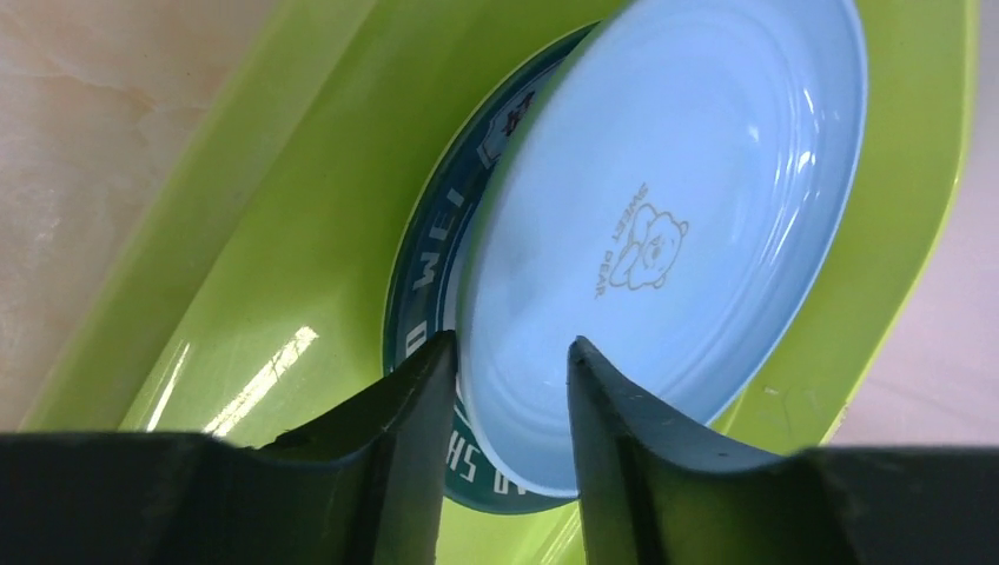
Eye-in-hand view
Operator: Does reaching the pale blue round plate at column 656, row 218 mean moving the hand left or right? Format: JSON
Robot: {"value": "right"}
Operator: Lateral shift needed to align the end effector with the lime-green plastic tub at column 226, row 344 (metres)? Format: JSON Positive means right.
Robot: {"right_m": -0.078}
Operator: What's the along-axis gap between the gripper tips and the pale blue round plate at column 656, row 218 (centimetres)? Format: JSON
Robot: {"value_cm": 5.6}
